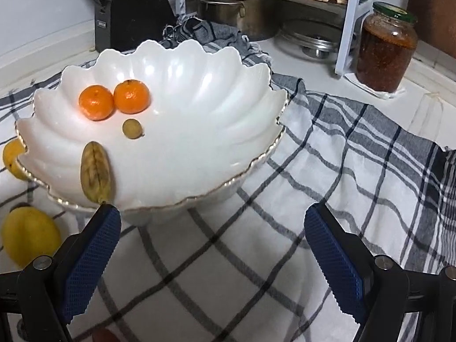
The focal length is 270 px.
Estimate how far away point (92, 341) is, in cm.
14.4
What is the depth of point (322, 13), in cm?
54.7
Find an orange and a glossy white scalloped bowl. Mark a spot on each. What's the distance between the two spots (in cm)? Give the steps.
Orange: at (96, 104), depth ≈ 31.4 cm
Glossy white scalloped bowl: at (211, 125), depth ≈ 32.8 cm
Difference in the image plane ≈ 14.4 cm
Depth difference = 32.8 − 31.4 = 1.4 cm
Straight-line distance = √(difference in the image plane² + depth difference²) = √(14.4² + 1.4²) = 14.5 cm
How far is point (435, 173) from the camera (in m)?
0.26
